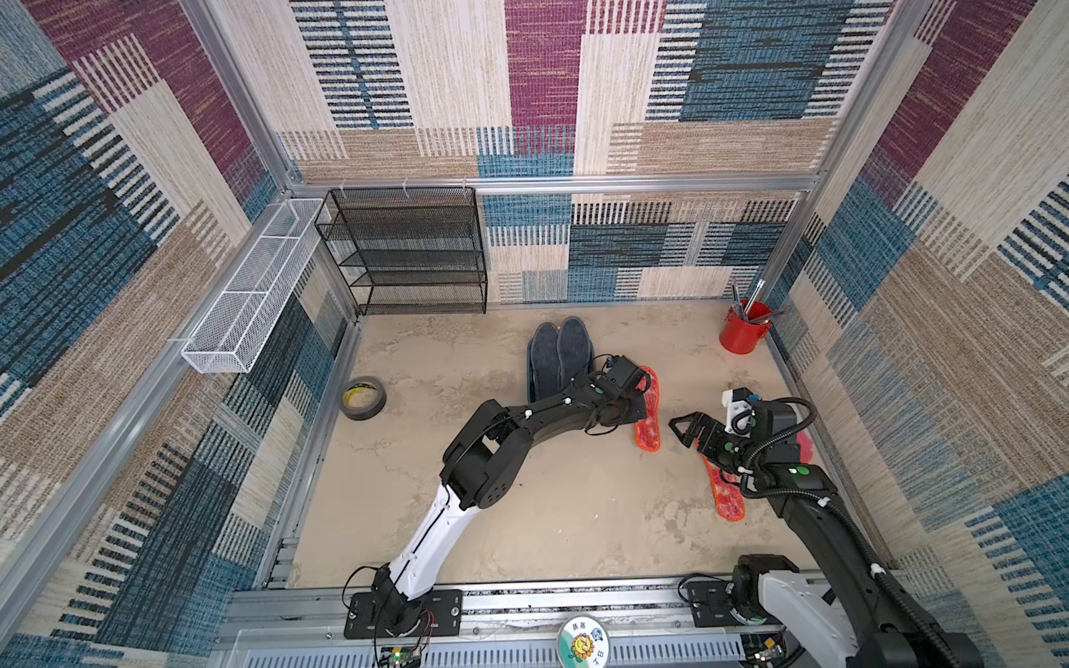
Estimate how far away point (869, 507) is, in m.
0.87
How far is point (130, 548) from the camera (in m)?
0.58
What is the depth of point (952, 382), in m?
0.68
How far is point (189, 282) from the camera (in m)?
0.69
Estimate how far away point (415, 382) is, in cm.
107.7
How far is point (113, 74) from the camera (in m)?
0.57
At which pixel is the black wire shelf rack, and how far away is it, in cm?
(397, 247), 110.5 cm
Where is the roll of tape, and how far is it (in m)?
(362, 397), 1.042 m
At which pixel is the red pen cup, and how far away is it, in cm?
(746, 323), 104.4 cm
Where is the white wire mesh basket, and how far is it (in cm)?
(236, 329), 73.0 cm
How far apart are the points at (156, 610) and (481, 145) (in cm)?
97.3
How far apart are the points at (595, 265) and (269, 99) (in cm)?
80.6
